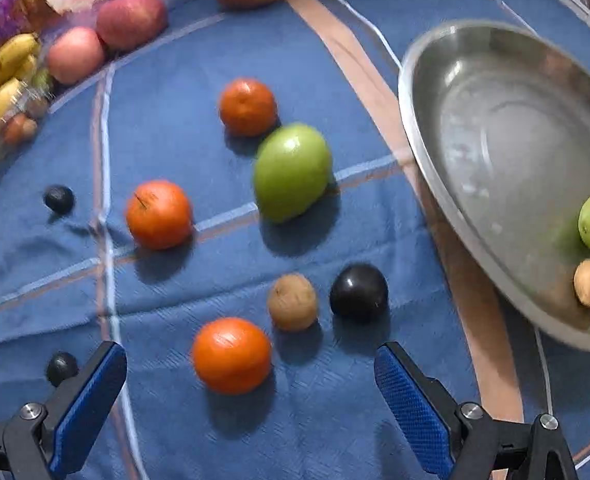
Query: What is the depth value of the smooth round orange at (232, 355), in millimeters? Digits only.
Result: 127
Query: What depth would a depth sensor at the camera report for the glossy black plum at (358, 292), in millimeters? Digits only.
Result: 137
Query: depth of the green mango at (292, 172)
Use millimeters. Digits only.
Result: 150
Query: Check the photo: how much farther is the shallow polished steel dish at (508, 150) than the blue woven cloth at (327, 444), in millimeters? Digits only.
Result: 39
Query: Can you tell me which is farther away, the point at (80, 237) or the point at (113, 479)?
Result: point at (80, 237)
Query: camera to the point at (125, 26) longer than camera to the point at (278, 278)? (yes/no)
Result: Yes
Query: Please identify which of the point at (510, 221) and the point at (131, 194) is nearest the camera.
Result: point at (510, 221)
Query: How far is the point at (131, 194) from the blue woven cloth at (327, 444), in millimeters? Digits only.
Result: 197
